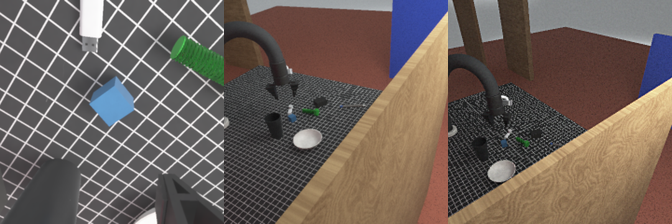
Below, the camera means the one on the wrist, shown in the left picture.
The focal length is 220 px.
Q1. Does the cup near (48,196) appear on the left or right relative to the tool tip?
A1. Left.

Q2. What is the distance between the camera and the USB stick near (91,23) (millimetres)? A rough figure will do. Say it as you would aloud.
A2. One hundred seventy-one millimetres.

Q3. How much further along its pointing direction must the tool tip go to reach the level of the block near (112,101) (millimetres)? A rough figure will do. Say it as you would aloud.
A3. Ninety-four millimetres.

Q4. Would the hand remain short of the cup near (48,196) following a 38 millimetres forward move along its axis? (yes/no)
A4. Yes.

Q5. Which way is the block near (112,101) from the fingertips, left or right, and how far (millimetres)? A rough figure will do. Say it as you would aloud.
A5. Right by six millimetres.

